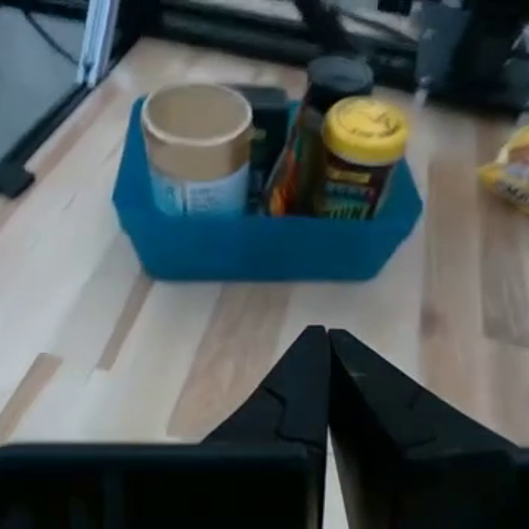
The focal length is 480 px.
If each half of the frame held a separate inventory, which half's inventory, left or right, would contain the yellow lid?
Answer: right
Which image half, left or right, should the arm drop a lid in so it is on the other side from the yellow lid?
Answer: left
